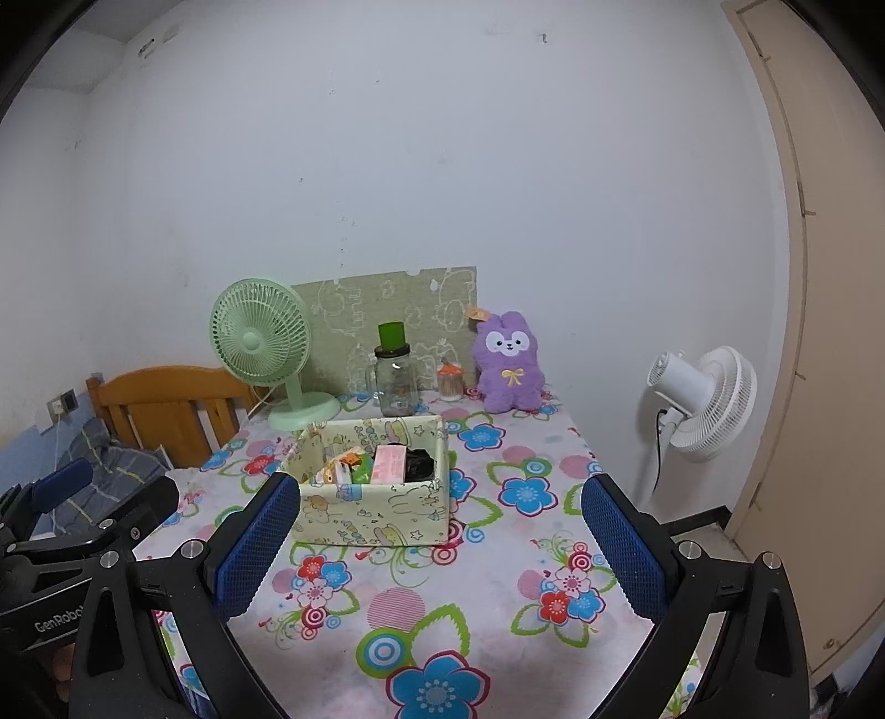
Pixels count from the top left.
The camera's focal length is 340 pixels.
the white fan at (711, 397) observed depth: 58.1 centimeters
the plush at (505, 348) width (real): 12.3 centimeters
